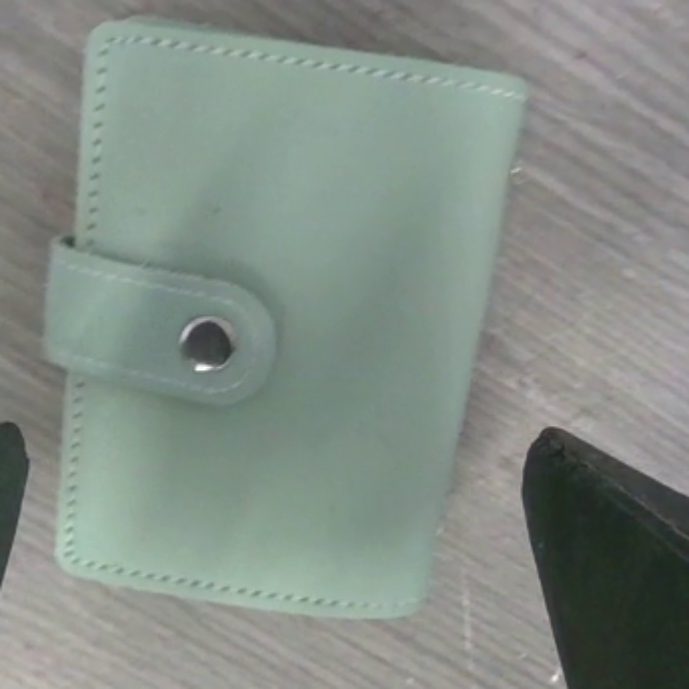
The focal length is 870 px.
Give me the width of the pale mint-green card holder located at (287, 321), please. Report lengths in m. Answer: approx. 0.080 m
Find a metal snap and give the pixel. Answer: (207, 337)
